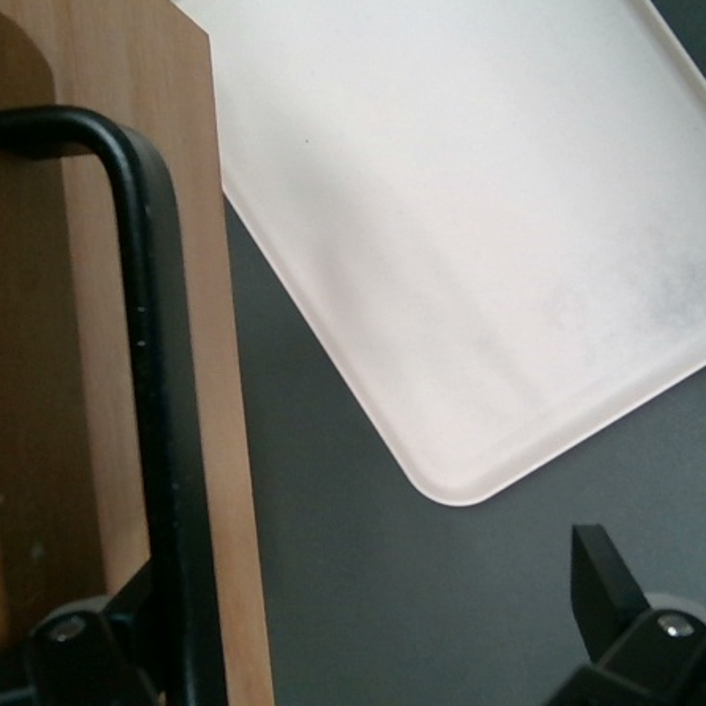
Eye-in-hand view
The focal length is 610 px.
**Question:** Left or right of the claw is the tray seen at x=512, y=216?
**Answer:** right

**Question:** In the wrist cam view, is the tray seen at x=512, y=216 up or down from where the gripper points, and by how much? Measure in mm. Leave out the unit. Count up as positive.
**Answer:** 91

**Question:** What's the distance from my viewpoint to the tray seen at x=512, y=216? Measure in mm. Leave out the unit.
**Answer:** 364

